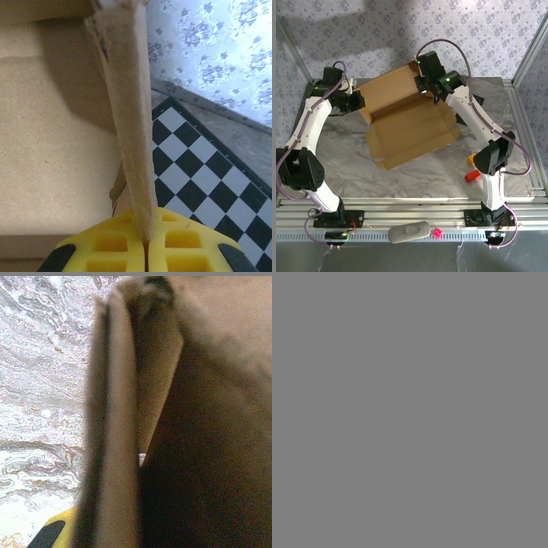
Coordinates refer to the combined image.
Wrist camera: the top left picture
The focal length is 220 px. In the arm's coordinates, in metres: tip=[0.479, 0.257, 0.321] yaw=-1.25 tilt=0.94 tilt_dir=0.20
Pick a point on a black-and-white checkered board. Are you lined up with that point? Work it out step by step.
Black-and-white checkered board: at (217, 192)
Where the gripper would land if lowered straight down: (117, 244)
Gap right in the picture ≈ 0.166 m
Gap up in the picture ≈ 0.077 m
Picture right, in the arm's axes = (cos(yaw), sin(yaw)) = (cos(-1.25), sin(-1.25)) = (0.315, -0.949)
Picture up, in the arm's axes = (-sin(yaw), cos(yaw)) = (0.949, 0.315)
Move = gap right × picture right + gap up × picture up = 0.166 × (0.315, -0.949) + 0.077 × (0.949, 0.315) = (0.125, -0.133) m
New position = tip + move = (0.479, 0.257) + (0.125, -0.133) = (0.604, 0.124) m
Length of the move = √(0.125² + (-0.133)²) = 0.183 m
Lined up (within 0.02 m)? 0.183 ≥ 0.02, so no
